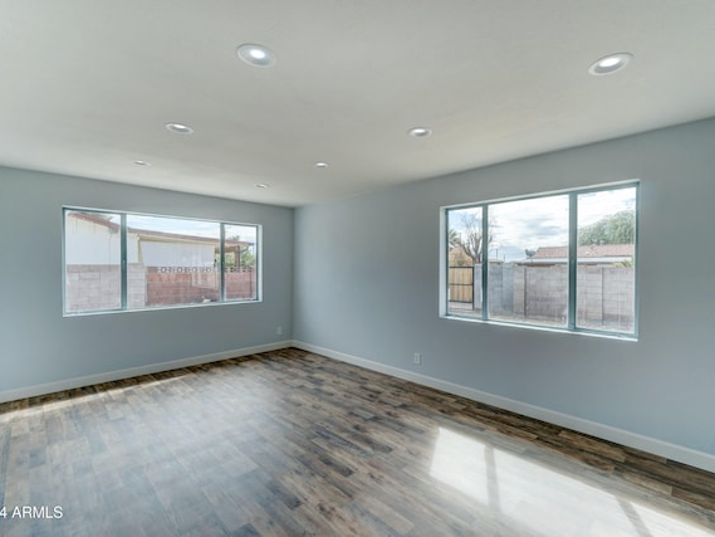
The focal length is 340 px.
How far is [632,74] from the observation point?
182 centimetres

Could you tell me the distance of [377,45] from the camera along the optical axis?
5.40ft

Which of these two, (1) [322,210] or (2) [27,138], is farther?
(1) [322,210]

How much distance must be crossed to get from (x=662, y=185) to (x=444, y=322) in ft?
7.82

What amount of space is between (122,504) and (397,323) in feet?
10.4

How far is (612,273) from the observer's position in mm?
2844

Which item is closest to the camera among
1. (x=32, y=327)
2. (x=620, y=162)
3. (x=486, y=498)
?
(x=486, y=498)

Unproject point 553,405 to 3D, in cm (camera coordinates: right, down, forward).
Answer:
(187, 130, 309)

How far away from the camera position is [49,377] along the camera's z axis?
13.4ft

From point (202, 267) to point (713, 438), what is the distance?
6004mm

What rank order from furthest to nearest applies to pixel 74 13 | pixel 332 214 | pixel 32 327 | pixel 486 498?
pixel 332 214
pixel 32 327
pixel 486 498
pixel 74 13

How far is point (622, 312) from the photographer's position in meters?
2.79

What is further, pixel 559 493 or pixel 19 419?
pixel 19 419

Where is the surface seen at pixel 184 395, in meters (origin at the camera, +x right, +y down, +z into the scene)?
(-1.96, 1.45, 3.94)

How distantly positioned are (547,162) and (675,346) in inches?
73.5

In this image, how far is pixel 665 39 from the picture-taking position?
1.52 metres

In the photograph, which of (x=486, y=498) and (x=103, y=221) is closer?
(x=486, y=498)

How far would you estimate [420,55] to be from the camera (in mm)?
1716

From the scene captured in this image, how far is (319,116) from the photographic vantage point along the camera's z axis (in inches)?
95.7

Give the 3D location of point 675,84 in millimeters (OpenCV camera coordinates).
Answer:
(1905, -1097, 1906)

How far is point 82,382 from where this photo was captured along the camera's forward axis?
14.0 ft

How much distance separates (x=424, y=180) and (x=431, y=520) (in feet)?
11.3

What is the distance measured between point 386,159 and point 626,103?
193 centimetres
